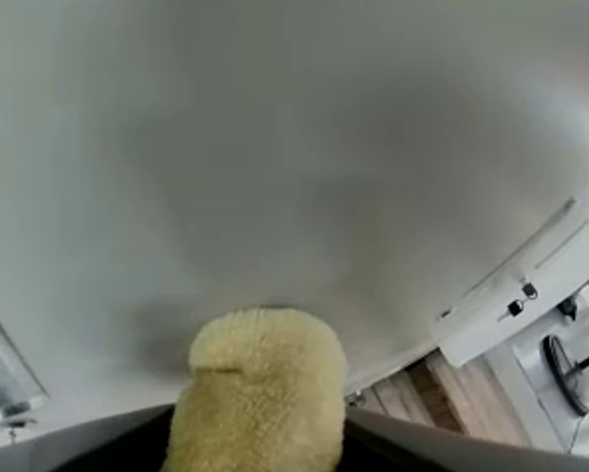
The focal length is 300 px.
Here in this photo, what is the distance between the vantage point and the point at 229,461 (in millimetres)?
56

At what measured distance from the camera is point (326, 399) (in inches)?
2.86

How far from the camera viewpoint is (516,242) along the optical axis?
0.173 metres

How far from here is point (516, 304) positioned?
42.6 centimetres

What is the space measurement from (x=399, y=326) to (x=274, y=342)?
0.142 meters

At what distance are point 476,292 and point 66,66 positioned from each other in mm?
299

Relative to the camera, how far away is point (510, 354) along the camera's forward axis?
3.306 feet

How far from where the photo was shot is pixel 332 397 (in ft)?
0.245

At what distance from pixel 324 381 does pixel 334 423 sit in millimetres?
11

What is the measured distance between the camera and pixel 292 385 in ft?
0.228

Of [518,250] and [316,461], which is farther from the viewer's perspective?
[518,250]

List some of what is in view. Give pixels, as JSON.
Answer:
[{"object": "locker door", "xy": [254, 54]}]

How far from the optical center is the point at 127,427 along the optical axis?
2.36 inches

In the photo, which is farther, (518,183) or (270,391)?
(518,183)

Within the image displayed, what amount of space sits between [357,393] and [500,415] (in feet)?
2.254

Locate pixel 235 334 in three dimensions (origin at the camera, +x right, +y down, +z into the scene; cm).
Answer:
(-1.5, 2.6, 7.5)

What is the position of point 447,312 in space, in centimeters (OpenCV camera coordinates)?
(13.5, 6.4, 25.0)
